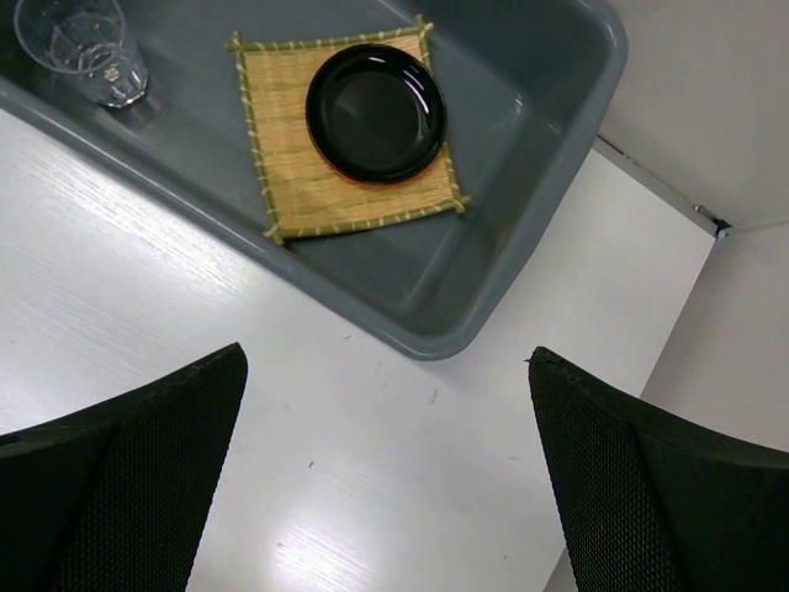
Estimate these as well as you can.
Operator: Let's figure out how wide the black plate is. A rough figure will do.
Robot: 0.15 m
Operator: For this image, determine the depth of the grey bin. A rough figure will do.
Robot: 0.54 m
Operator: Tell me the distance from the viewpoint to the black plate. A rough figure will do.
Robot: 0.53 m
